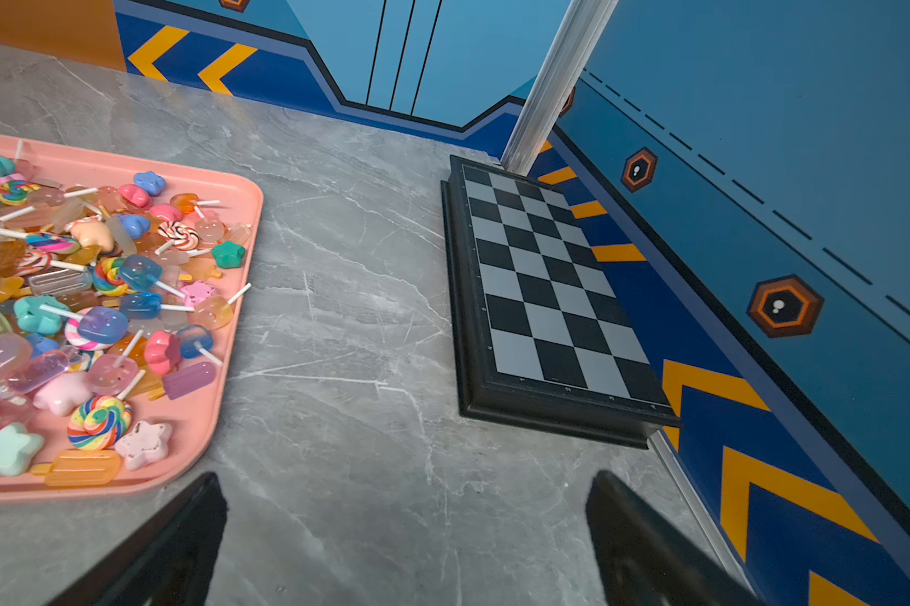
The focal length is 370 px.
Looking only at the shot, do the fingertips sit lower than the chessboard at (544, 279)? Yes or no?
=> yes
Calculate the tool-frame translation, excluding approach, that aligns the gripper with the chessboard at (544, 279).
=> right: 12.6cm and down: 6.2cm
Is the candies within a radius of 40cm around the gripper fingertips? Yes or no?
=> yes
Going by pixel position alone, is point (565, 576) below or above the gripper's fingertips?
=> below
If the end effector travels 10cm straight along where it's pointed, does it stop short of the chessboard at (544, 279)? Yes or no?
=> yes
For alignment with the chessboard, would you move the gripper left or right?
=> right
